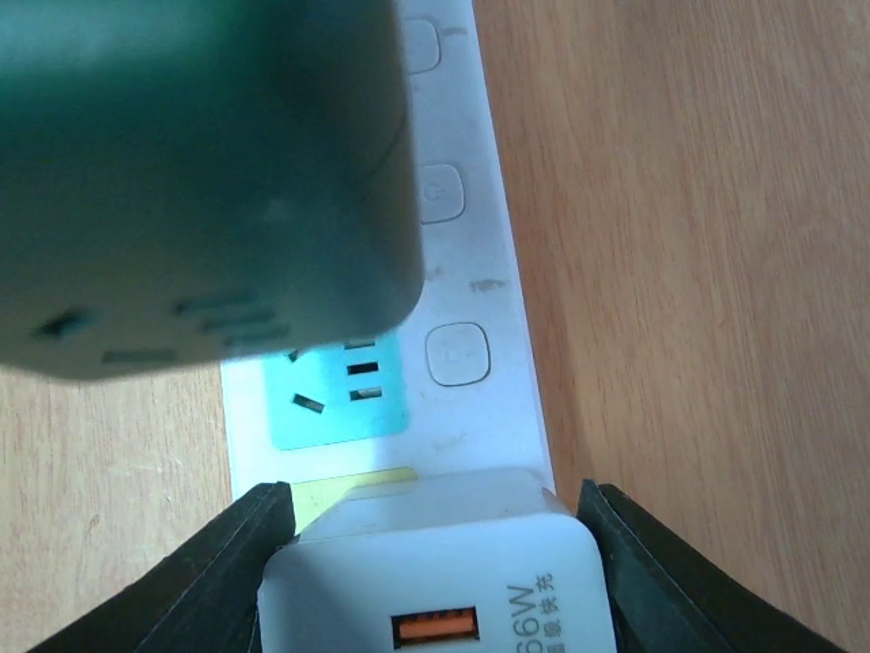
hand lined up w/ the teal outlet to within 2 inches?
yes
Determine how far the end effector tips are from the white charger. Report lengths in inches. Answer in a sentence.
Measured from the fingertips, the white charger is 0.8 inches away.
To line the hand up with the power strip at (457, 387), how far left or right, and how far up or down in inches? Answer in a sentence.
The gripper is lined up with the power strip at (457, 387) once it moves 0.2 inches right and 0.1 inches up.
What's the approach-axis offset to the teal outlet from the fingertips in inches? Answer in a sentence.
Measured along the approach axis, the fingertips are short of the teal outlet by 1.5 inches.
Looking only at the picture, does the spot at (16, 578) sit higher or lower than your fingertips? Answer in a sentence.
In the picture, the spot at (16, 578) appears lower than the fingertips.
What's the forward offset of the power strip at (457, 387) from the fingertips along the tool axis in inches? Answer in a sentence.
The fingertips would come level with the power strip at (457, 387) after a forward move of 1.5 inches.
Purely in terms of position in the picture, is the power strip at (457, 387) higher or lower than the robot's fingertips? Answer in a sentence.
The power strip at (457, 387) is higher in the picture.
